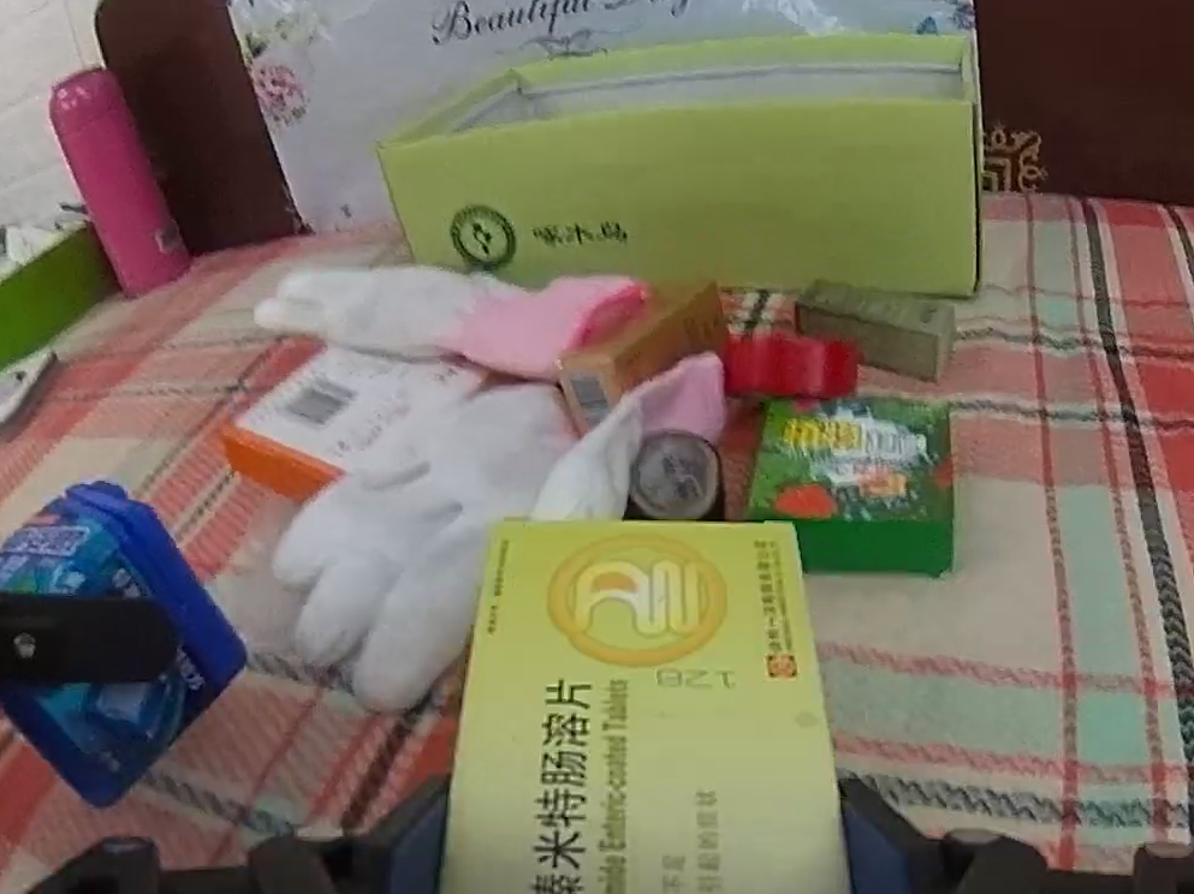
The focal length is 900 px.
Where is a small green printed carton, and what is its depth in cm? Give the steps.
Pixel: (862, 472)
Endpoints: (751, 482), (951, 487)
Apparent size = sqrt((951 - 751)^2 + (487 - 482)^2) = 200 px
Physical size: about 5.9 cm
Distance = focal length * physical size / apparent size = 900 * 5.9 / 200 = 26.6 cm
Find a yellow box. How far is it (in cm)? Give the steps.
Pixel: (641, 836)
Endpoints: (451, 791), (836, 790)
Apparent size = sqrt((836 - 451)^2 + (791 - 790)^2) = 385 px
Physical size: about 6.0 cm
Distance = focal length * physical size / apparent size = 900 * 6.0 / 385 = 14.0 cm
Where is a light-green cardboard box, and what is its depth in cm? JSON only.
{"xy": [789, 164], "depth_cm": 33.8}
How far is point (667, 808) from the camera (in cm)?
13.2
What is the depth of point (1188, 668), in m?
0.207
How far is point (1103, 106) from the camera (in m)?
0.406
